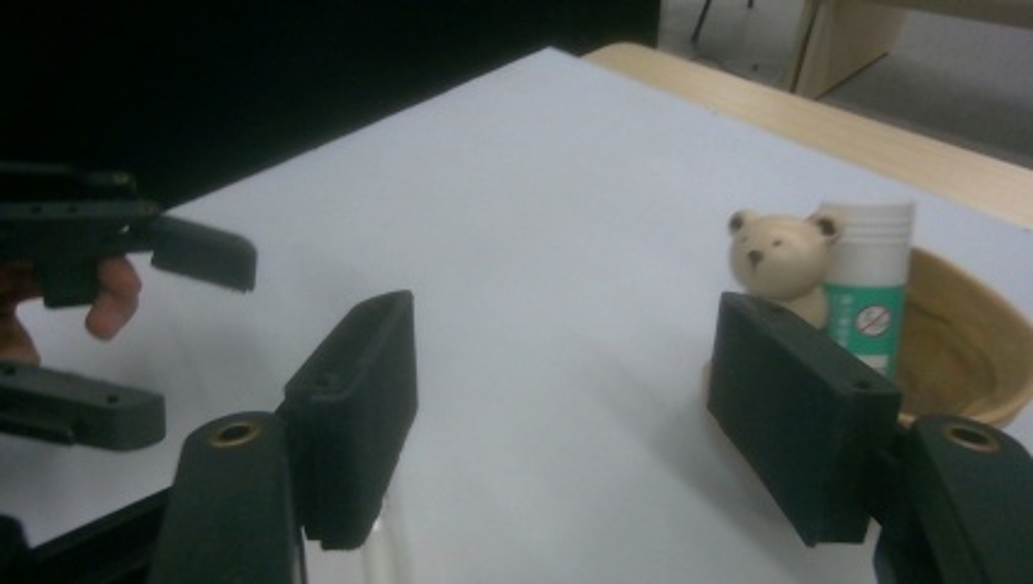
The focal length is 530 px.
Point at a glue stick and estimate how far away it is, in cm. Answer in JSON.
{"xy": [866, 278], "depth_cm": 15.9}
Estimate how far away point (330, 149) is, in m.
0.426
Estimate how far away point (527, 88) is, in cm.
46.0
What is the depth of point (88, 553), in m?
0.060
